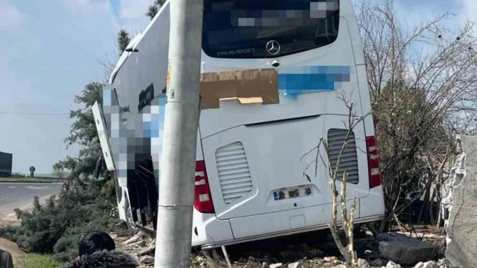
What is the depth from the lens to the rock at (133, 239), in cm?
1019.5
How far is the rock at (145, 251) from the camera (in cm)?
846.1
